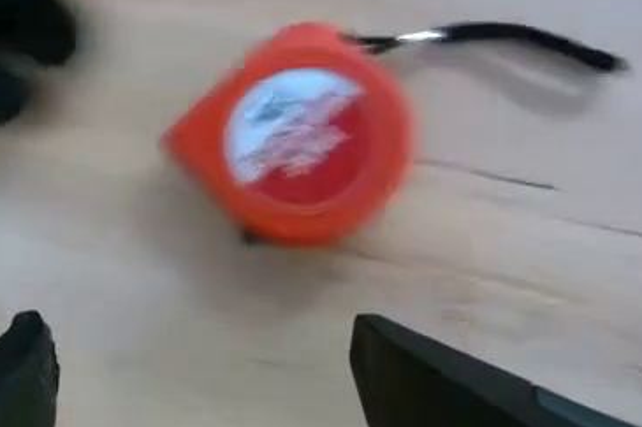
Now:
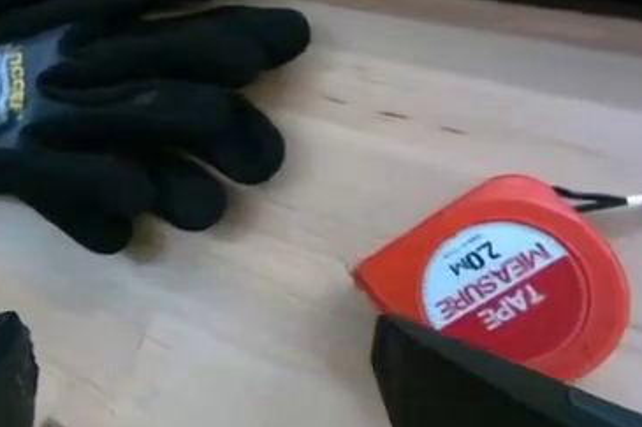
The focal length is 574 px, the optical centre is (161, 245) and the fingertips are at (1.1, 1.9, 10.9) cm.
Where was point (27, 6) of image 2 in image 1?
out of view
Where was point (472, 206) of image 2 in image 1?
[264, 58]
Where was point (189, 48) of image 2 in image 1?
out of view
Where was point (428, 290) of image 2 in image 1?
[230, 147]
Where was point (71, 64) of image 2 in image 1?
out of view
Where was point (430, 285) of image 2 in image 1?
[232, 141]
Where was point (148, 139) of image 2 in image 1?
out of view
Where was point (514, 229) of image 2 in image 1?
[304, 76]
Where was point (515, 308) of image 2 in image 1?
[310, 153]
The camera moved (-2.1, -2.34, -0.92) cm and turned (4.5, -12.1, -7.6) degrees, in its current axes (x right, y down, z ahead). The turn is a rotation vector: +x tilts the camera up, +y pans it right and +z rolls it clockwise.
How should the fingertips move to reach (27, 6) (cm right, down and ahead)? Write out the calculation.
In image 1: out of view, so can't triangulate
Depth by eye ≈ 23.8 cm
Right of the camera = (x − centre x) × depth ÷ focal length = (27 − 161) × 23.8 ÷ 574 = -5.6 cm
Down from the camera = (y − centre y) × depth ÷ focal length = (6 − 245) × 23.8 ÷ 574 = -9.9 cm
Offset = (right, down, depth) − fingertips = (-5.6, -9.9, 23.8) − (1.1, 1.9, 10.9) = (-6.7, -11.8, 12.9) cm
If I closed now, would that point be between the fingertips? no
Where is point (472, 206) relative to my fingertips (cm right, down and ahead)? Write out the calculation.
In image 1: (264, 58)
Lens distortion: small
Without the rotation = (264, 58) rotated by (-4.5, 12.1, 7.6) degrees = (415, 120)
Shift in y = 120 − 206 = -86 px
Pixels from centre = 120 − 245 = -125 px
Depth = (focal length × move down − pixels from centre × move ahead) ÷ shift = (574 × (-2.34) − (-125) × (-0.92)) ÷ (-86) = (-1343.16 − 115) ÷ (-86) = -1458.16 ÷ (-86) = 17.0 cm
Right of the camera = (x − centre x) × depth ÷ focal length = (472 − 161) × 17.0 ÷ 574 = 9.2 cm
Down from the camera = (y − centre y) × depth ÷ focal length = (206 − 245) × 17.0 ÷ 574 = -1.2 cm
Offset = (right, down, depth) − fingertips = (9.2, -1.2, 17.0) − (1.1, 1.9, 10.9) = (8.1, -3.1, 6.1) cm
If I closed now, would that point be between the fingertips? no
